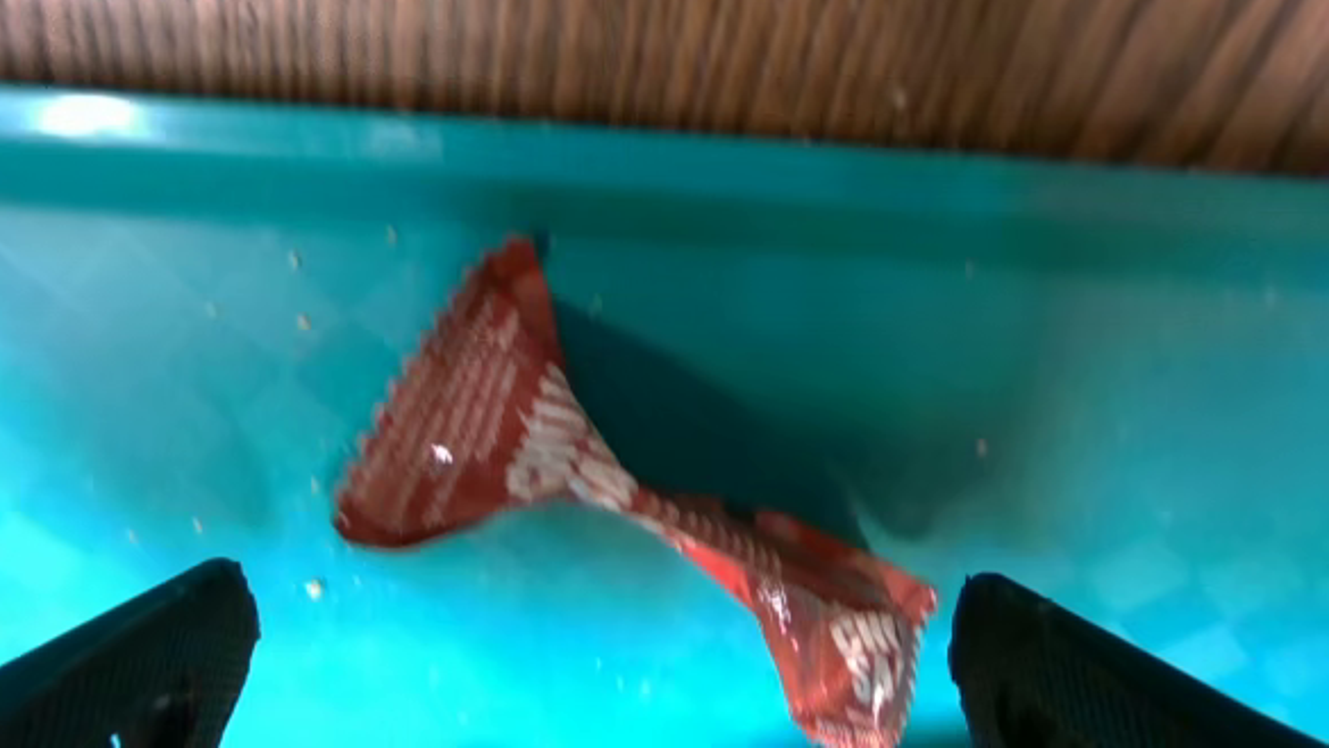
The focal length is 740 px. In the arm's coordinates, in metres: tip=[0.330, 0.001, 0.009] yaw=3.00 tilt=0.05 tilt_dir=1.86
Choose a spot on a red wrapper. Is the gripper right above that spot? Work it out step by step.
Red wrapper: pixel (482, 444)
Going straight down, the gripper lands at: (595, 527)
Gap right in the image ≈ -0.013 m
Gap up in the image ≈ 0.025 m
Image right, in the arm's axes = (cos(yaw), sin(yaw)) = (cos(3.00), sin(3.00)) = (-0.990, 0.141)
Image up, in the arm's axes = (-sin(yaw), cos(yaw)) = (-0.141, -0.990)
Move = gap right · image right + gap up · image up = -0.013 · (-0.990, 0.141) + 0.025 · (-0.141, -0.990) = (0.009, -0.027) m
Target = tip + move = (0.330, 0.001) + (0.009, -0.027) = (0.339, -0.026) m
Length of the move = √(0.009² + (-0.027)²) = 0.028 m
Lined up (within 0.02 m)? 0.028 ≥ 0.02, so no
